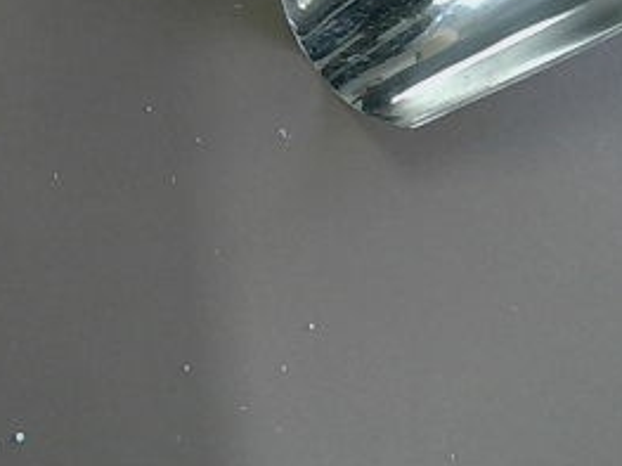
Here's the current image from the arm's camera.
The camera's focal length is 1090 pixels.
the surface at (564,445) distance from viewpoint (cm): 35.3
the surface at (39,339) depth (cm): 35.9
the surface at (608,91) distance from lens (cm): 34.3
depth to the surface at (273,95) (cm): 34.8
